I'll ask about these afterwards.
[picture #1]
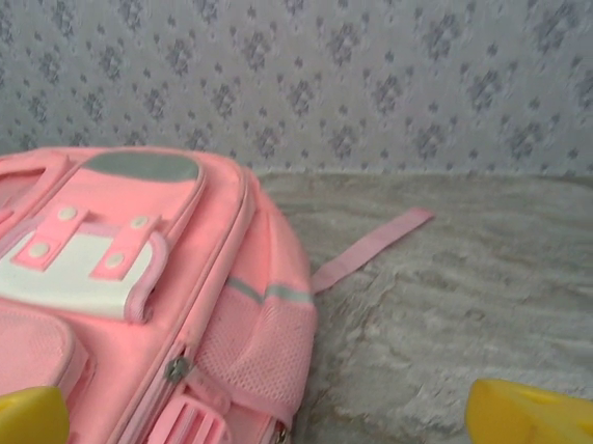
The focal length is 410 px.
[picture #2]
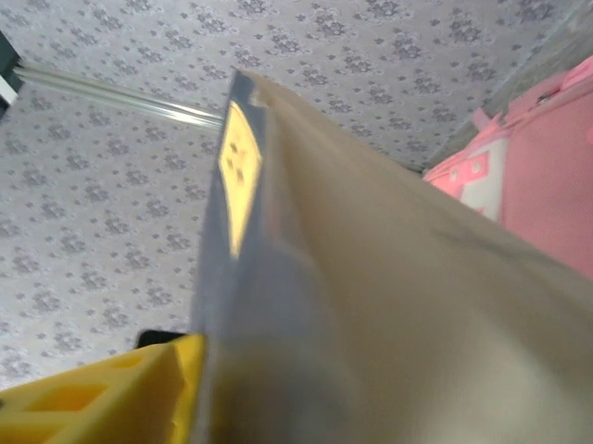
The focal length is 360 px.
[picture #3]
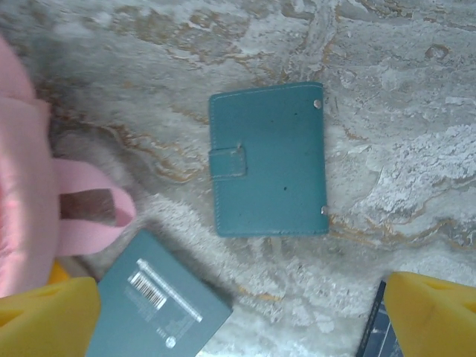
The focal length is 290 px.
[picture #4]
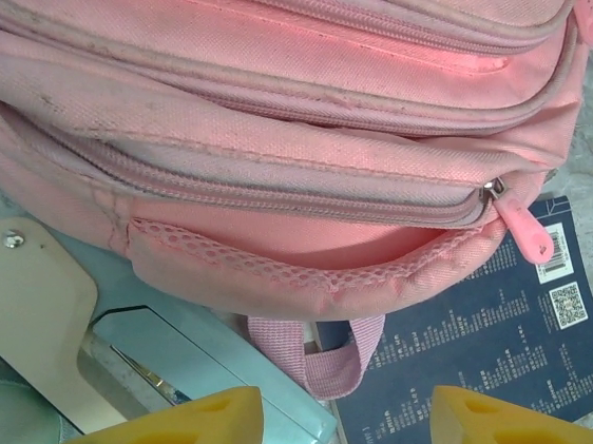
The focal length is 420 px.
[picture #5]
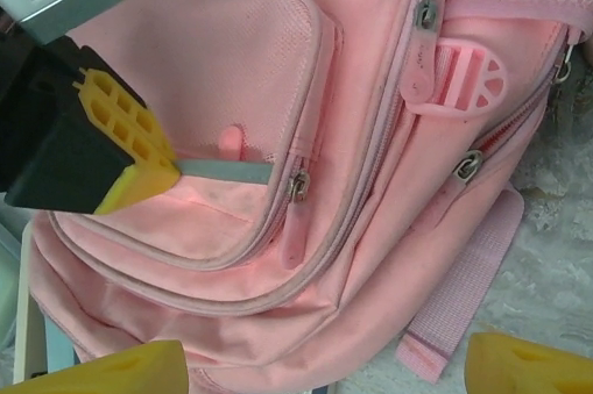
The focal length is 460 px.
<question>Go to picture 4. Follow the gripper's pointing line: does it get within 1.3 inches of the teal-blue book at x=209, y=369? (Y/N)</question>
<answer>N.</answer>
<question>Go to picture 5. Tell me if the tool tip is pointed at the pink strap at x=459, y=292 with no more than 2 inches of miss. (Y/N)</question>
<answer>N.</answer>
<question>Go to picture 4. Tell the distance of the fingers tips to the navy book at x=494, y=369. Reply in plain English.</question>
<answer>Straight-line range from the fingertips to the navy book at x=494, y=369: 6.8 inches.</answer>
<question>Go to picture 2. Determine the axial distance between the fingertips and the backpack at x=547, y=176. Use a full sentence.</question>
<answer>Counting only the direction the gripper points, the backpack at x=547, y=176 is ahead of the jaw tips by 8.4 inches.</answer>
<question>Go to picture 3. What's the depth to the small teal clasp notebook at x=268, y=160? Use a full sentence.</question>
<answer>The depth of the small teal clasp notebook at x=268, y=160 is 7.8 inches.</answer>
